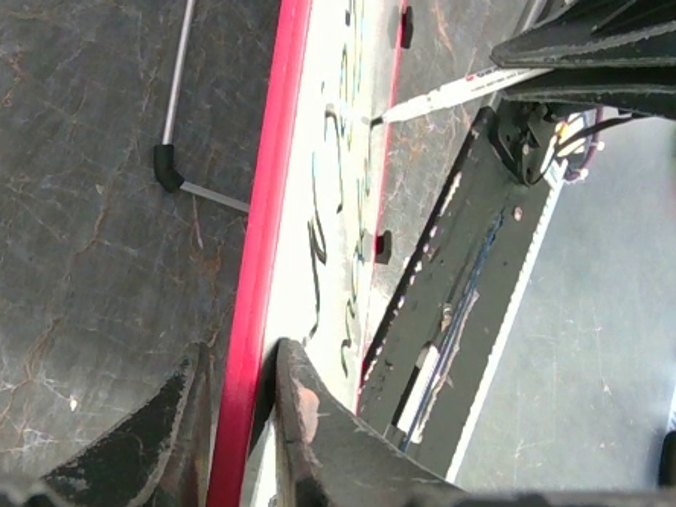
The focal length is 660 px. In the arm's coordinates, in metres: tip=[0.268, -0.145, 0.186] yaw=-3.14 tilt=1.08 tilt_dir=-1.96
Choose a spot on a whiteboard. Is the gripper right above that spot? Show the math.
Whiteboard: at (265, 258)
Spot straight below the gripper: (7, 339)
Gap right in the picture ≈ -0.011 m (as if seen from straight overhead; perspective puts the point's pixel right of the landing spot)
Gap up in the picture ≈ 0.019 m
Picture right, in the arm's axes = (cos(yaw), sin(yaw)) = (cos(-3.14), sin(-3.14)) = (-1.000, -0.002)
Picture up, in the arm's axes = (-sin(yaw), cos(yaw)) = (0.002, -1.000)
Move = gap right * picture right + gap up * picture up = -0.011 * (-1.000, -0.002) + 0.019 * (0.002, -1.000) = (0.011, -0.019) m
New position = tip + move = (0.268, -0.145) + (0.011, -0.019) = (0.279, -0.164) m
Distance to move = sqrt(0.011^2 + (-0.019)^2) = 0.022 m
Lined up (within 0.02 m)? 0.022 >= 0.02, so no
